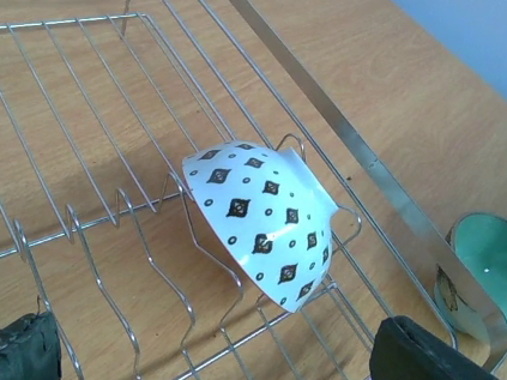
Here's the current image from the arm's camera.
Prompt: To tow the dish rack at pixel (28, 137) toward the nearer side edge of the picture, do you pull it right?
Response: no

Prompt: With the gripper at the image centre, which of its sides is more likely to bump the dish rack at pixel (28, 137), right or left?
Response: left

